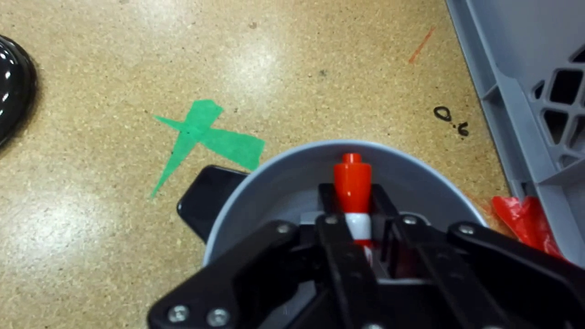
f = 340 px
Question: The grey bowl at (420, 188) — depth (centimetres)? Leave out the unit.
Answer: 17.8

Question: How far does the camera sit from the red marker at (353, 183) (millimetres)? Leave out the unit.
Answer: 157

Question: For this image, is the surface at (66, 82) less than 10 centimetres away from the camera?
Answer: No.

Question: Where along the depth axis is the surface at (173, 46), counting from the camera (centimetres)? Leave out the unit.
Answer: 24.4

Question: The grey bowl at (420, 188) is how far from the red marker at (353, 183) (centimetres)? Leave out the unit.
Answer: 4.4

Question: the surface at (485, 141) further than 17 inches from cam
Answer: No.

